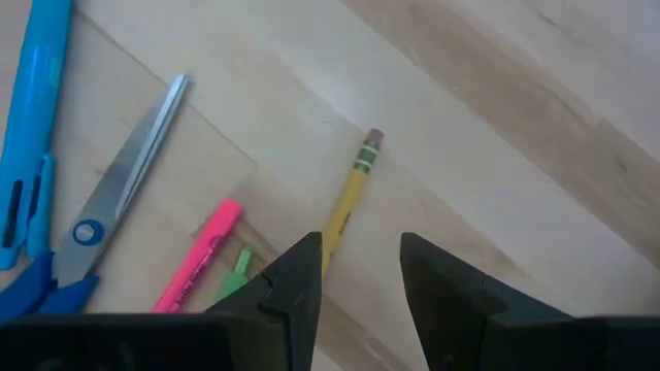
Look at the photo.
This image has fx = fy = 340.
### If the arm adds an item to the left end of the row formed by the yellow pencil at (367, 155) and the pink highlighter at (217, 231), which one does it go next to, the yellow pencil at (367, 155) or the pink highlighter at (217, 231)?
the pink highlighter

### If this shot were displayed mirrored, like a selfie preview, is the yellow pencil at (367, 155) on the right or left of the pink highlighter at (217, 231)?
left

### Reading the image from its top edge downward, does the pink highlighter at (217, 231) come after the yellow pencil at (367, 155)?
yes

